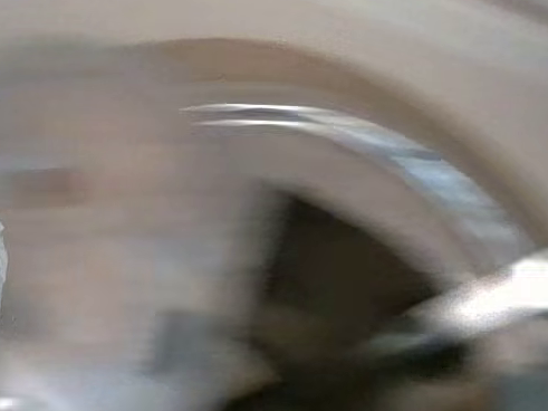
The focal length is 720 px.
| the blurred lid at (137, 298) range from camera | 25.0 cm |
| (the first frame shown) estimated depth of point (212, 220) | 27.7 cm |
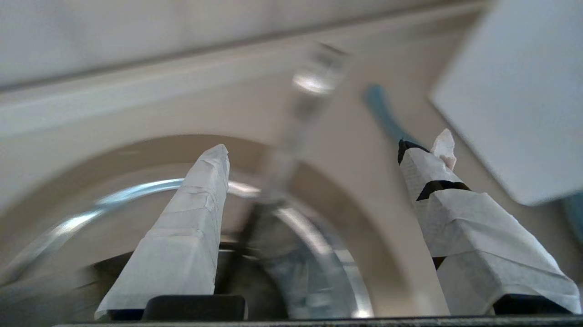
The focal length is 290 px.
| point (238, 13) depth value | 24.8 cm |
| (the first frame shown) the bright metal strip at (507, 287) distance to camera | 32.3 cm |
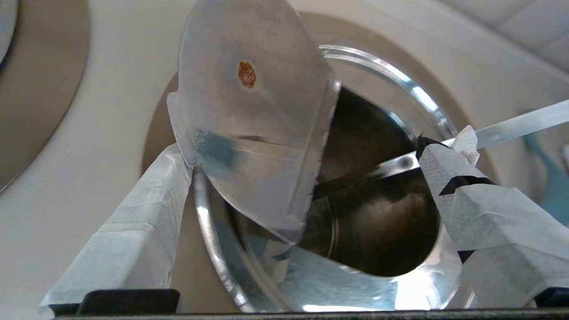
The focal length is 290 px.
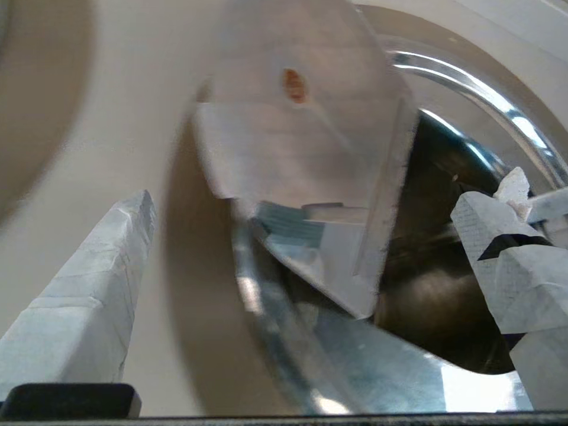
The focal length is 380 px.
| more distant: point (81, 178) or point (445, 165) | Point (445, 165) |
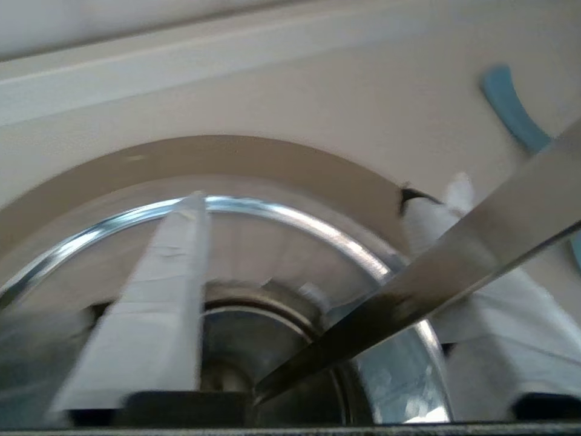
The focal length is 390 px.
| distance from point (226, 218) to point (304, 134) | 6.8 cm |
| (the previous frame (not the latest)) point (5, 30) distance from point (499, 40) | 30.7 cm |
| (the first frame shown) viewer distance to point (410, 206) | 32.1 cm |
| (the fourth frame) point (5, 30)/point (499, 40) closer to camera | Point (5, 30) |
